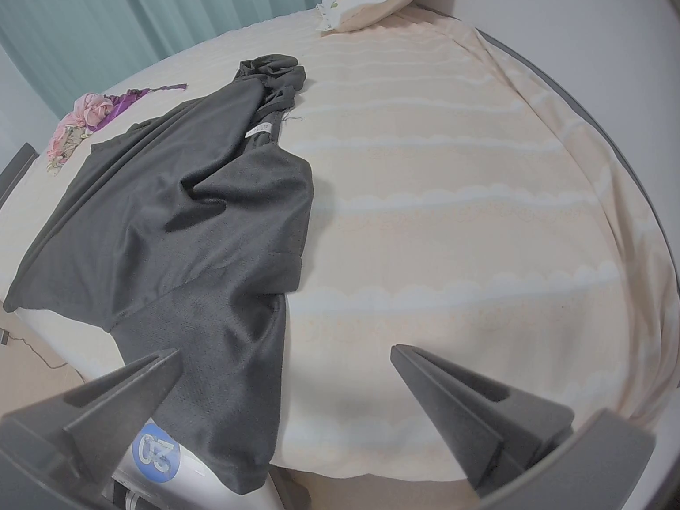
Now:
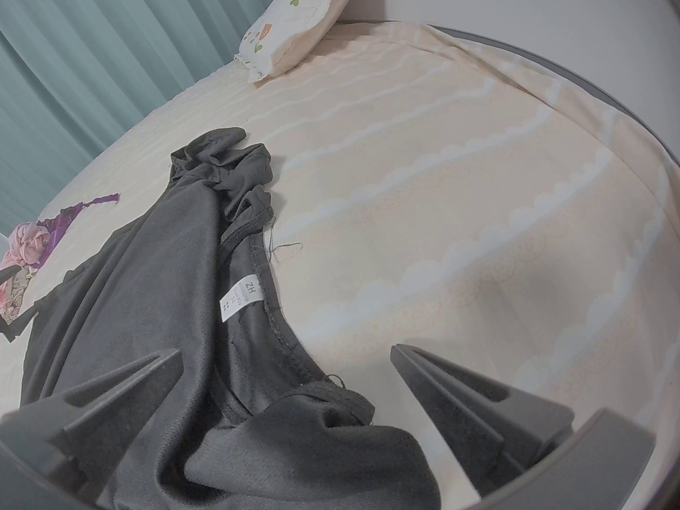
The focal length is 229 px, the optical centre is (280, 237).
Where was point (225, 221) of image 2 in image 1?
[264, 102]
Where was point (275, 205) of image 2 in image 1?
[297, 100]
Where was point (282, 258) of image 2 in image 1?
[289, 123]
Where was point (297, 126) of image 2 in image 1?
[334, 67]
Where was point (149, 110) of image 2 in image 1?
[224, 30]
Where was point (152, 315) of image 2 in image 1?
[201, 138]
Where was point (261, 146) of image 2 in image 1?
[302, 68]
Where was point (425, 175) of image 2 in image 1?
[393, 106]
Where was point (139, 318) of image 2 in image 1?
[191, 140]
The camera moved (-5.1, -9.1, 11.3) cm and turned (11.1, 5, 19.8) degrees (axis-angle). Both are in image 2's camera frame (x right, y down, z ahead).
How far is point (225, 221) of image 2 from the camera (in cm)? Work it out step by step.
In image 1: (264, 102)
Lens distortion: too large to triangulate
Depth ~ 19.3 cm
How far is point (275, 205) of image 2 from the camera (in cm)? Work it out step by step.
In image 1: (297, 100)
Lens distortion: too large to triangulate
Depth ~ 19.5 cm
